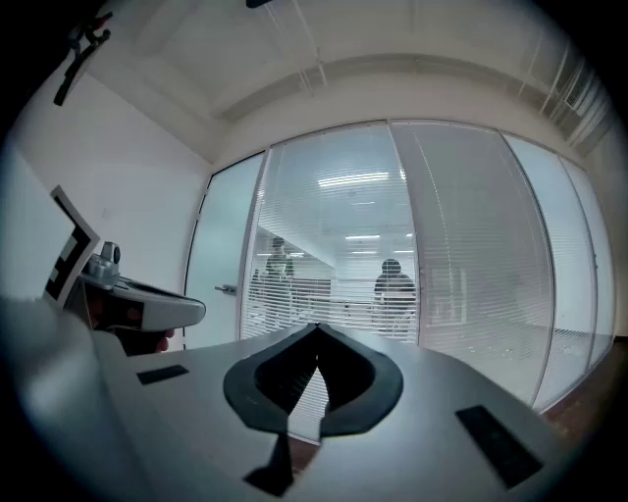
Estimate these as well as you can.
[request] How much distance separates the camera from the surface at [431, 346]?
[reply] ~50.2 centimeters
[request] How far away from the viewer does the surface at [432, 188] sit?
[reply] ~66.7 centimeters
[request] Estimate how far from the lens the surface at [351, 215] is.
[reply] ~79.1 centimeters
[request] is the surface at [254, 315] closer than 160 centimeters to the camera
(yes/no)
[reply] yes
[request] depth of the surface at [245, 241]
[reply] ~98.9 centimeters
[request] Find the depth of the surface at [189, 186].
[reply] ~130.3 centimeters
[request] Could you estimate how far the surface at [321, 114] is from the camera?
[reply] ~109.8 centimeters
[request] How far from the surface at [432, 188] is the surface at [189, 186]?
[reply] ~219.5 centimeters
